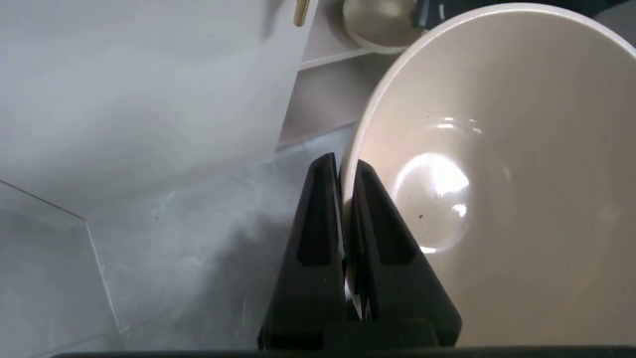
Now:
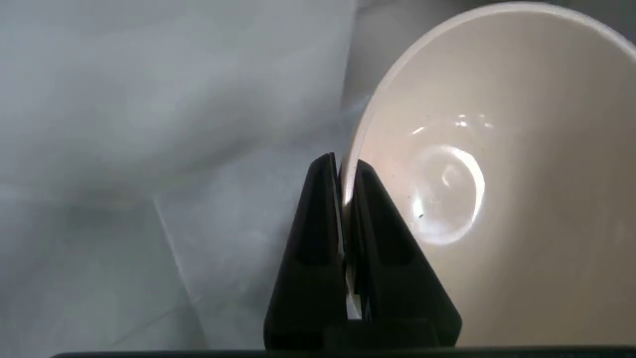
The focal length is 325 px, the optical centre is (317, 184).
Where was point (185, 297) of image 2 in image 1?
[112, 326]
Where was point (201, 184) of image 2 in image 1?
[140, 212]
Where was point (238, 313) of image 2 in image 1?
[169, 341]
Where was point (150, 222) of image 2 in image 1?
[84, 246]
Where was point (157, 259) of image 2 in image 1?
[88, 283]
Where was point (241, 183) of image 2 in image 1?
[181, 212]
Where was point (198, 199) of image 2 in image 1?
[135, 226]
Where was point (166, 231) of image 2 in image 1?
[98, 257]
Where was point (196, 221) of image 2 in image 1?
[131, 247]
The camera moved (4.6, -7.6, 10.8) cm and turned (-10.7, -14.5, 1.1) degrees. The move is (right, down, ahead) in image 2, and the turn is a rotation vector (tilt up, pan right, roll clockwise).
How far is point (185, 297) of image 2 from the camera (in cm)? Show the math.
Match in image 1: (112, 326)
Lens distortion: small
Without the rotation = (112, 326) rotated by (10.7, 14.5, -1.1) degrees = (223, 250)
Shift in y = 250 - 297 = -47 px
Pixels from centre = 250 - 184 = 66 px
Depth = (focal length × move down - pixels from centre × move ahead) / shift = (325 × (-7.6) - 66 × 10.8) / (-47) = (-2470 - 712.8) / (-47) = -3182.8 / (-47) = 67.7 cm
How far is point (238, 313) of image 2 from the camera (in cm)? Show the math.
Match in image 1: (169, 341)
Lens distortion: small
Without the rotation = (169, 341) rotated by (10.7, 14.5, -1.1) degrees = (268, 265)
Shift in y = 265 - 313 = -48 px
Pixels from centre = 265 - 184 = 81 px
Depth = (focal length × move down - pixels from centre × move ahead) / shift = (325 × (-7.6) - 81 × 10.8) / (-48) = (-2470 - 874.8) / (-48) = -3344.8 / (-48) = 69.7 cm
